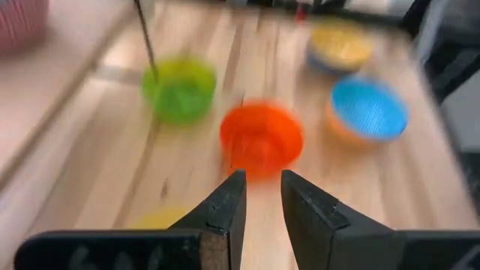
The approach-axis offset between the TCP and the red bowl near (24,13) is 142mm.
The orange bowl near (260,131) is located 284mm from the end effector's fingertips.
Laterally, the red bowl near (24,13) lies away from the gripper tips by 204mm left.
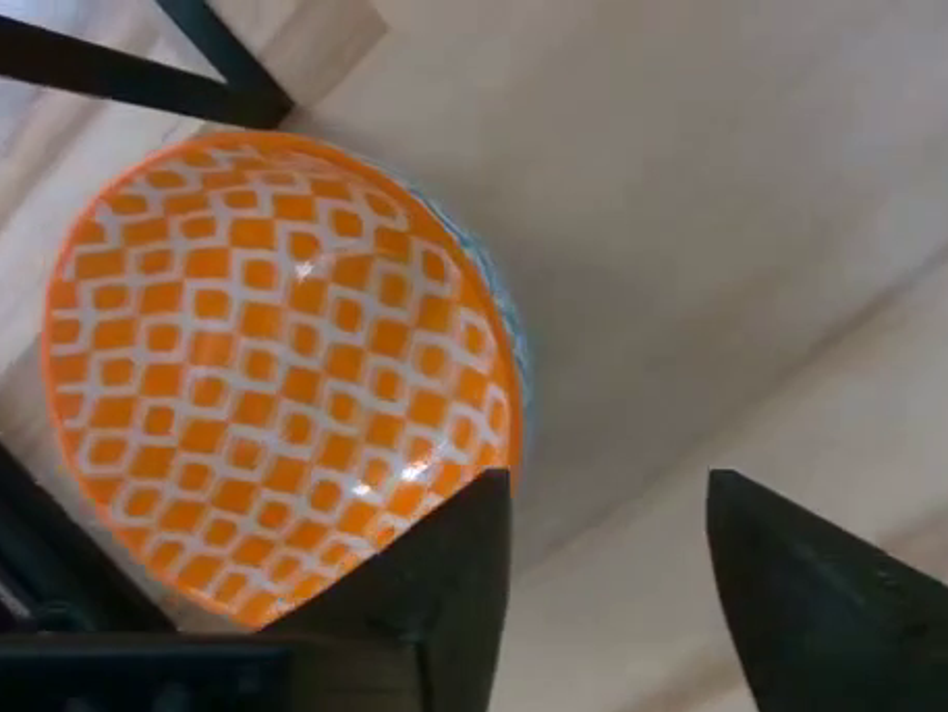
The approach-axis offset between the TCP and the patterned bowl near (287,360) is 87mm.
Laterally, the patterned bowl near (287,360) lies away from the gripper tips by 86mm left.
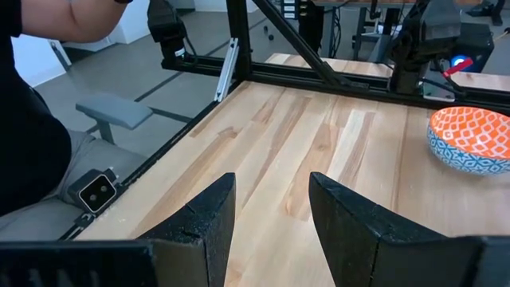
The approach-axis offset between the TCP and the patterned bowl near (468,130) is 285mm.
Laterally, the patterned bowl near (468,130) lies away from the gripper tips by 321mm right.
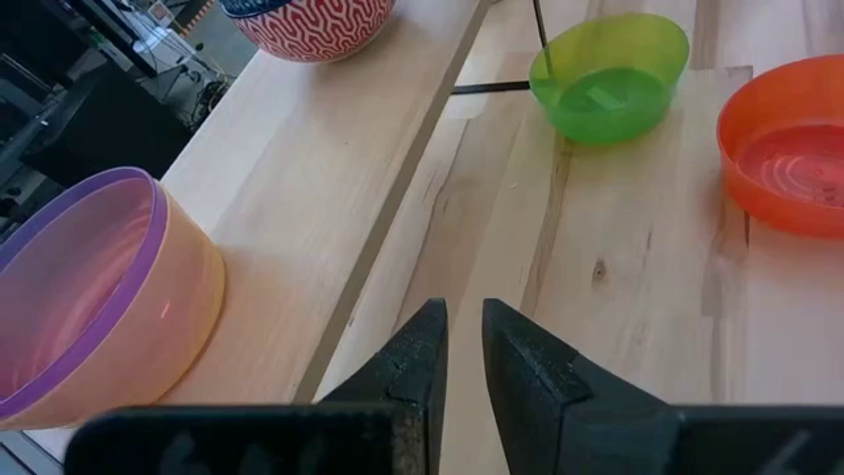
The approach-axis offset between the TCP and the patterned bowl near (306,31) is 171mm.
Laterally, the patterned bowl near (306,31) lies away from the gripper tips by 79mm left.
